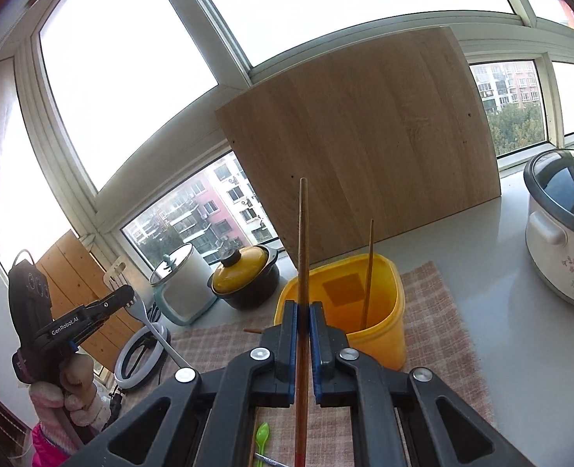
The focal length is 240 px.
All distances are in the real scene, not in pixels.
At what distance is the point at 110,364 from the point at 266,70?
941 millimetres

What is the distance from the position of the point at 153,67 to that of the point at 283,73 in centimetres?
37.4

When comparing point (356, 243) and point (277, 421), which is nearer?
point (277, 421)

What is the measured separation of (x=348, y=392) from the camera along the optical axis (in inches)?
2.40

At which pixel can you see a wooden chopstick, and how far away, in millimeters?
(303,237), 150 millimeters

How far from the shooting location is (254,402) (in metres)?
0.061

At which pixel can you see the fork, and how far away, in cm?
[141, 309], 22.2 cm

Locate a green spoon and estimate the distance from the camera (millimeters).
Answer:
(262, 439), 248 millimeters

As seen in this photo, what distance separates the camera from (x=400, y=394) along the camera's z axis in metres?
0.058

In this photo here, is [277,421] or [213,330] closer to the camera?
[277,421]

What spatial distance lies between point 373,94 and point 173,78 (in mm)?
475

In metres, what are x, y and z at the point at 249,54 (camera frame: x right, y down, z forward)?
(-0.095, -0.426, 0.448)

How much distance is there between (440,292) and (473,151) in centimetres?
31.8

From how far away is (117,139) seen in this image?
1.821 feet

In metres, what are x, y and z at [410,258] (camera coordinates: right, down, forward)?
(0.238, 0.047, 0.421)

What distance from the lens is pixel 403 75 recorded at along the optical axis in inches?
13.73

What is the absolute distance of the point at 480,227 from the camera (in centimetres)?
37.3

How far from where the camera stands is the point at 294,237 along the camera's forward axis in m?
0.542

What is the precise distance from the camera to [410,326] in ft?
1.006

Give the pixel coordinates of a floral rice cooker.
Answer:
(570, 237)

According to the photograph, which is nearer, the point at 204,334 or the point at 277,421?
the point at 277,421

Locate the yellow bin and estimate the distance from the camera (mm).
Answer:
(375, 335), 190 mm
